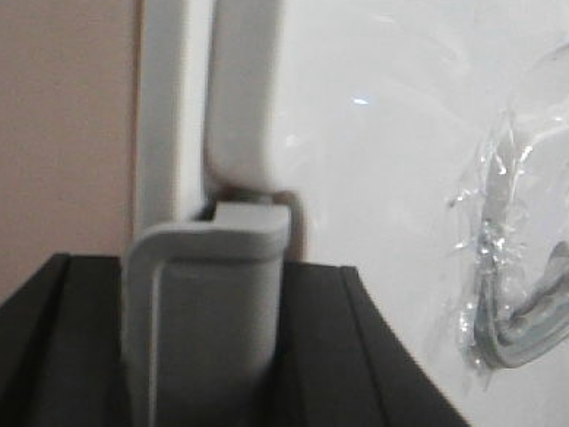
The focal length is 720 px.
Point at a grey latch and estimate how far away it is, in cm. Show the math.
Pixel: (199, 280)
Endpoints: (126, 363), (263, 379)
Size in pixels = sqrt((263 - 126)^2 + (379 - 363)^2) = 138 px
True size: about 1.8 cm
Distance = focal length * true size / size in pixels = 720 * 1.8 / 138 = 9.4 cm
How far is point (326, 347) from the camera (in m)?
0.09
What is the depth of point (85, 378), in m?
0.09
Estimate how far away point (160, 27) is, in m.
0.10
